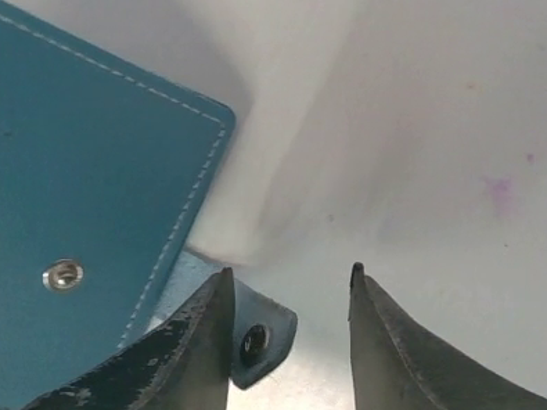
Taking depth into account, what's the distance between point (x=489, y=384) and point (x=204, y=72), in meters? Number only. 0.112
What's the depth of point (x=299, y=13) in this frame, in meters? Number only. 0.156
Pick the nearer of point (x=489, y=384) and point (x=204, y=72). point (x=489, y=384)
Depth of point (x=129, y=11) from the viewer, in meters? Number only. 0.163
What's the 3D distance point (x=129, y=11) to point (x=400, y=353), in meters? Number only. 0.119
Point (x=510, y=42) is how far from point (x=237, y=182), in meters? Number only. 0.079
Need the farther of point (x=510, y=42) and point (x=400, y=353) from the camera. point (x=510, y=42)
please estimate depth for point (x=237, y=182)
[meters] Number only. 0.164
